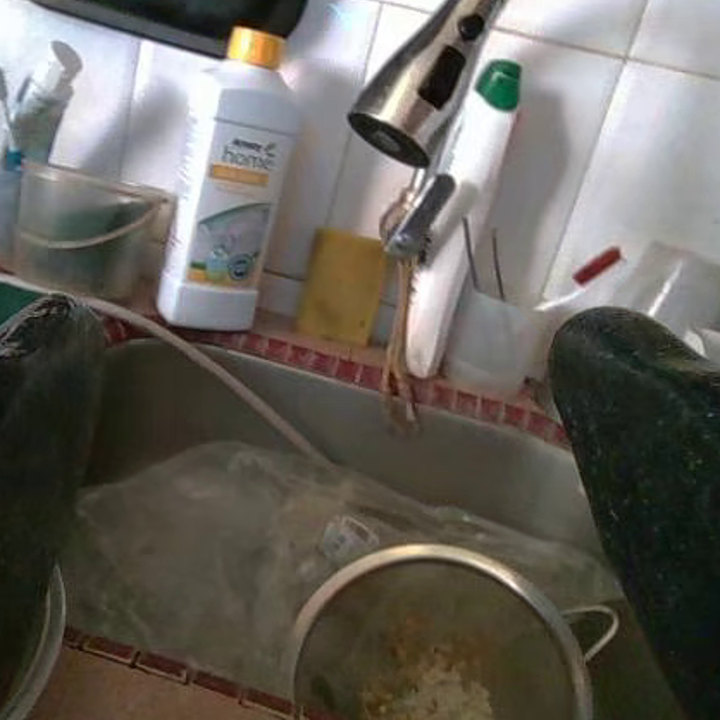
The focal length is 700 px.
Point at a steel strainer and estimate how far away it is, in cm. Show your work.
Position in the image: (441, 650)
Endpoints: (293, 631), (571, 631)
Size in pixels = 571 - 293 = 278 px
Physical size ≈ 16.2 cm
Distance = focal length × physical size / size in pixels = 700 × 16.2 / 278 = 40.8 cm
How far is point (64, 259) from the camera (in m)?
0.514
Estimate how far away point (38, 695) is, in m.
0.207
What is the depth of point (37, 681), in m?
0.209
